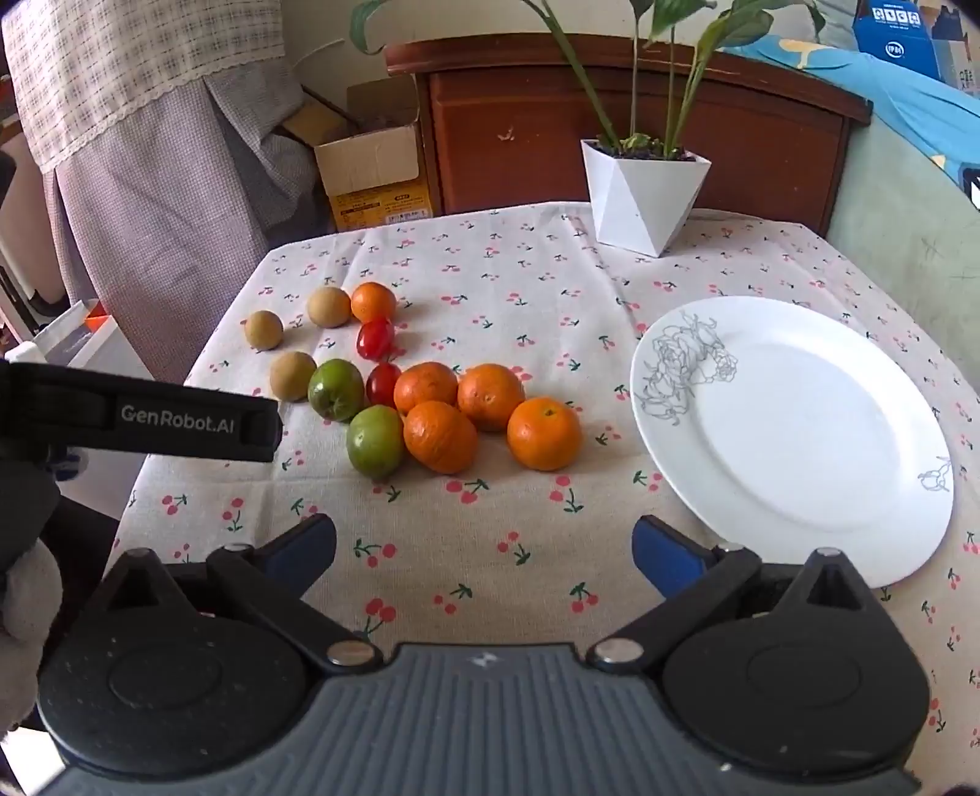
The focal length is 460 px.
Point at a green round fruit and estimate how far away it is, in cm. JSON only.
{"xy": [375, 446], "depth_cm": 19.2}
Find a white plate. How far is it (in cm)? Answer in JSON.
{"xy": [791, 435], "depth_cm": 19.7}
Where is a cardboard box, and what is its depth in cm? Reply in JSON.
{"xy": [372, 175], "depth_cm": 48.5}
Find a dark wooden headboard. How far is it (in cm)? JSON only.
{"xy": [505, 117], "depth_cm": 34.1}
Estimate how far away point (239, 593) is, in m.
0.068
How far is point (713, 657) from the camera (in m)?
0.051
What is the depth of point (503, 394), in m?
0.207
